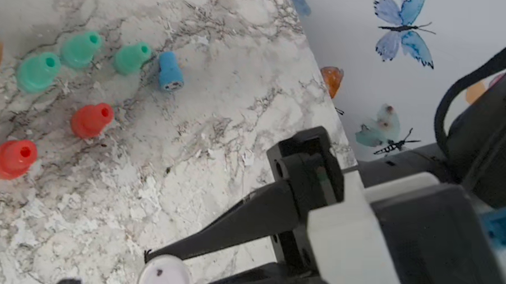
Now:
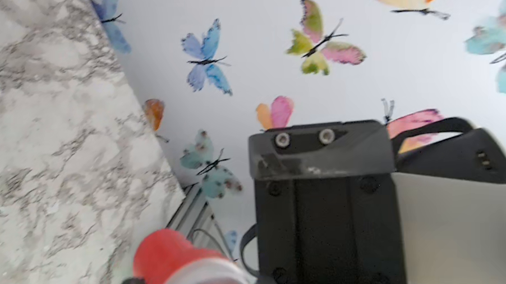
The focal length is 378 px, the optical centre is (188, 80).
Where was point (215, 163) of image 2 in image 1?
[399, 144]
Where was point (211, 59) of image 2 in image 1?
[411, 25]
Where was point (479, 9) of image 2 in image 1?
out of view
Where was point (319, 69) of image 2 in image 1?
out of view
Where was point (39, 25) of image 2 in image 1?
out of view
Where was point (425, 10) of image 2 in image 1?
out of view
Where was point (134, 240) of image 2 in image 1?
hidden
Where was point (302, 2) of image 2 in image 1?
out of view
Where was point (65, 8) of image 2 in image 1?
out of view
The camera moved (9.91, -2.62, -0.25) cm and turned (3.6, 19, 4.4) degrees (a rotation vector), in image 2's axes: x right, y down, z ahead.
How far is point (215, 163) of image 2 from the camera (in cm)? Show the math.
Same point in image 1: (399, 144)
Lens distortion: small
Corrected for the turn = (399, 144) rotated by (-3.6, -19, -4.4) degrees = (262, 150)
Parallax in x = 262 - 215 = 47 px
Pixels from centre = 262 - 188 = 74 px
Depth = (focal length · move right - pixels from centre · move ahead) / parallax = (378 · 9.91 - 74 · (-0.25)) / 47 = (3745.98 - (-18.5)) / 47 = 3764.48 / 47 = 80.1 cm
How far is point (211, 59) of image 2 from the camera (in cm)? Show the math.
Same point in image 1: (411, 25)
Lens distortion: small
Corrected for the turn = (411, 25) rotated by (-3.6, -19, -4.4) degrees = (261, 44)
Parallax in x = 261 - 211 = 50 px
Pixels from centre = 261 - 188 = 73 px
Depth = (focal length · move right - pixels from centre · move ahead) / parallax = (378 · 9.91 - 73 · (-0.25)) / 50 = (3745.98 - (-18.25)) / 50 = 3764.23 / 50 = 75.3 cm
